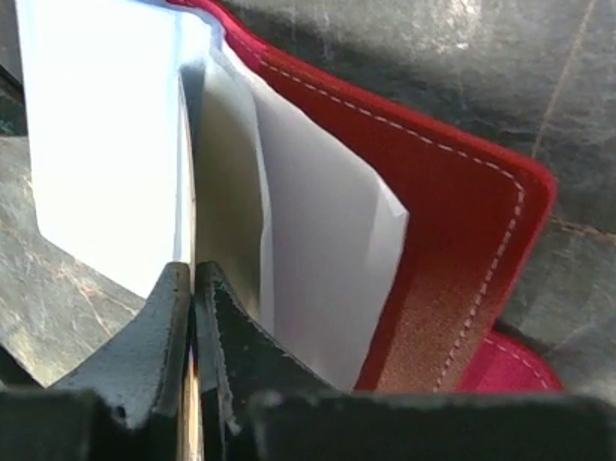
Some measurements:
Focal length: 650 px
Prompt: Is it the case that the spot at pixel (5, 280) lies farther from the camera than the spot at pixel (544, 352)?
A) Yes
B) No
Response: A

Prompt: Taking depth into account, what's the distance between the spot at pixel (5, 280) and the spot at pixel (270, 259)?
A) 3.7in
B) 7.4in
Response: B

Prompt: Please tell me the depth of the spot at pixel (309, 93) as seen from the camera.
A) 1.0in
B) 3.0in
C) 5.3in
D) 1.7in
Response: C

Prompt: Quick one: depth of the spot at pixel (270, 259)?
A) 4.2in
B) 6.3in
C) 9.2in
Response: B

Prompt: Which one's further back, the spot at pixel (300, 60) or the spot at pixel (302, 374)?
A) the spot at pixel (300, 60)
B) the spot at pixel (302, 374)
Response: A

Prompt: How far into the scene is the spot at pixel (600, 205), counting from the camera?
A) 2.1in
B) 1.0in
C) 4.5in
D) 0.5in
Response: C

